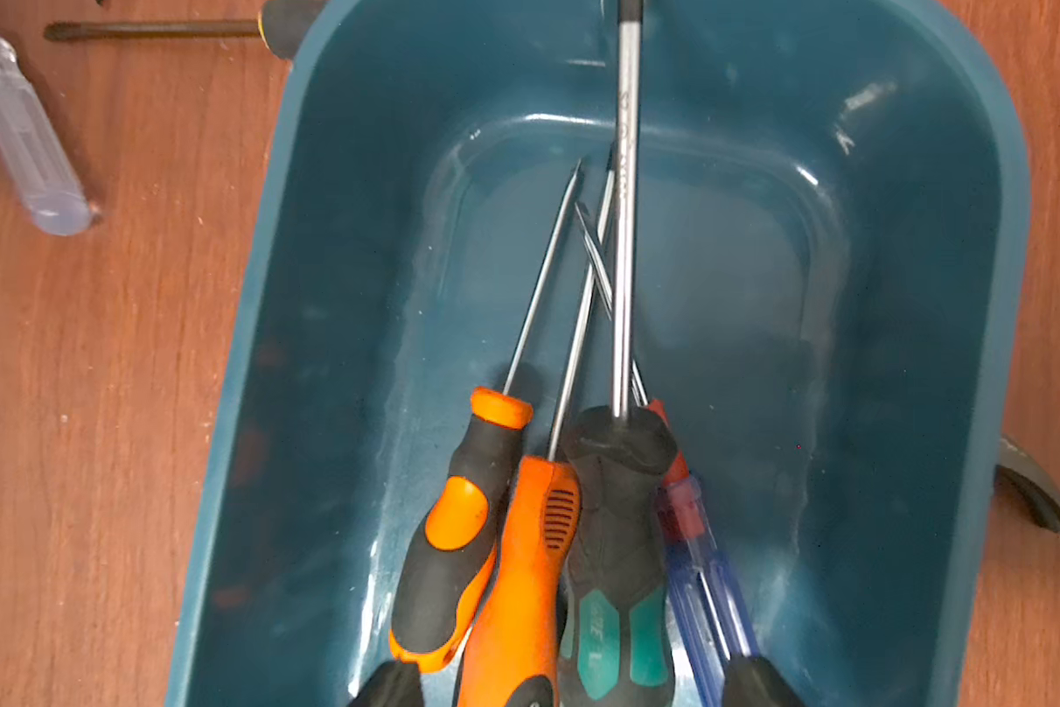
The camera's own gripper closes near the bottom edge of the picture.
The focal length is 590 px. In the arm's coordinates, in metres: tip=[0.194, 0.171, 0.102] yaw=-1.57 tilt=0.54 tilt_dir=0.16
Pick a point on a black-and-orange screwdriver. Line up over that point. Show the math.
Black-and-orange screwdriver: at (450, 554)
Spot straight below the gripper: (609, 591)
Offset right in the image ≈ -0.045 m
Offset up in the image ≈ 0.006 m
Image right, in the arm's axes = (cos(yaw), sin(yaw)) = (cos(-1.57), sin(-1.57)) = (0.001, -1.000)
Image up, in the arm's axes = (-sin(yaw), cos(yaw)) = (1.000, 0.001)
Move = offset right * image right + offset up * image up = -0.045 * (0.001, -1.000) + 0.006 * (1.000, 0.001) = (0.006, 0.045) m
Target = tip + move = (0.194, 0.171) + (0.006, 0.045) = (0.200, 0.216) m
Distance to move = sqrt(0.006^2 + 0.045^2) = 0.045 m
Lined up already (within 0.02 m)? 0.045 >= 0.02, so no
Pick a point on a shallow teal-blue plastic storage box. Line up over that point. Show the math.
Shallow teal-blue plastic storage box: at (835, 189)
Spot straight below the gripper: (609, 591)
Offset right in the image ≈ 0.067 m
Offset up in the image ≈ 0.108 m
Image right, in the arm's axes = (cos(yaw), sin(yaw)) = (cos(-1.57), sin(-1.57)) = (0.001, -1.000)
Image up, in the arm's axes = (-sin(yaw), cos(yaw)) = (1.000, 0.001)
Move = offset right * image right + offset up * image up = 0.067 * (0.001, -1.000) + 0.108 * (1.000, 0.001) = (0.108, -0.067) m
Target = tip + move = (0.194, 0.171) + (0.108, -0.067) = (0.302, 0.104) m
Distance to move = sqrt(0.108^2 + (-0.067)^2) = 0.127 m
Lined up already (within 0.02 m)? 0.127 >= 0.02, so no
